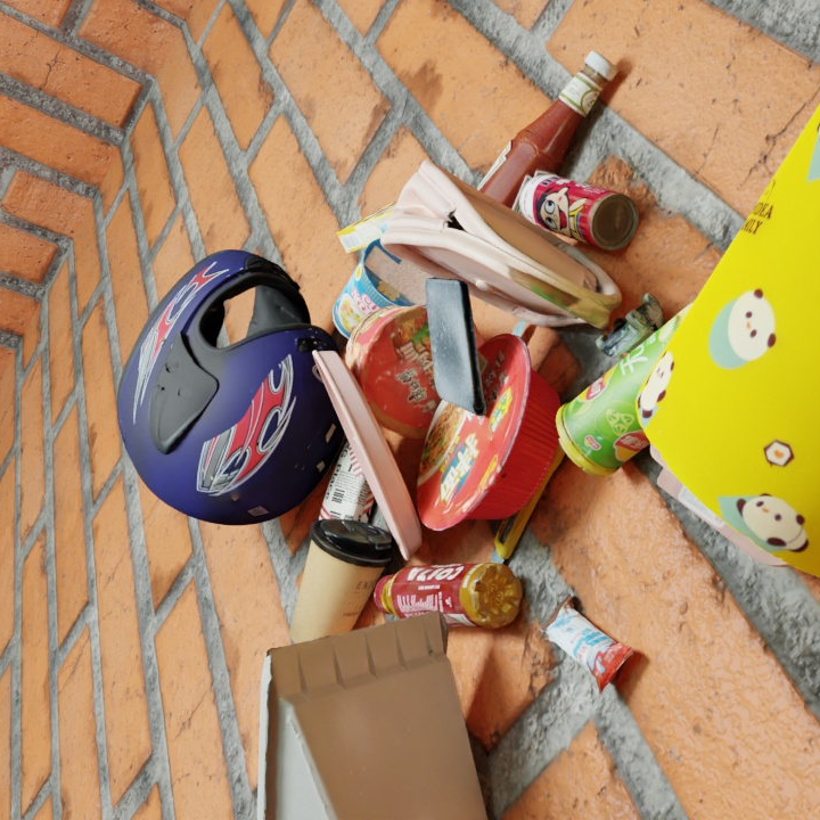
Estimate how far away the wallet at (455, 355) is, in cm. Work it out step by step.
Opposite edges: (444, 279), (461, 408)
True span across the line of sight ≈ 11.9 cm
Span in pixels = √((461 - 444)² + (408 - 279)²) = 130 px
Focal length ≈ 1050 px
Depth = focal length × true span / span in pixels = 1050 × 11.9 / 130 = 96.1 cm
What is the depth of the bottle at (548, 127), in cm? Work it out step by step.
Opposite edges: (613, 64), (492, 199)
True span across the line of sight ≈ 18.8 cm
Span in pixels = √((613 - 492)² + (199 - 64)²) = 181 px
Depth = focal length × true span / span in pixels = 1050 × 18.8 / 181 = 109.1 cm
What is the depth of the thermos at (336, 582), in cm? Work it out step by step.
Opposite edges: (348, 519), (320, 638)
True span across the line of sight ≈ 13.0 cm
Span in pixels = √((348 - 320)² + (638 - 519)²) = 122 px
Depth = focal length × true span / span in pixels = 1050 × 13.0 / 122 = 111.9 cm
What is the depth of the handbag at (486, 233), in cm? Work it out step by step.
Opposite edges: (396, 200), (607, 324)
True span across the line of sight ≈ 21.3 cm
Span in pixels = √((607 - 396)² + (324 - 200)²) = 245 px
Depth = focal length × true span / span in pixels = 1050 × 21.3 / 245 = 91.3 cm
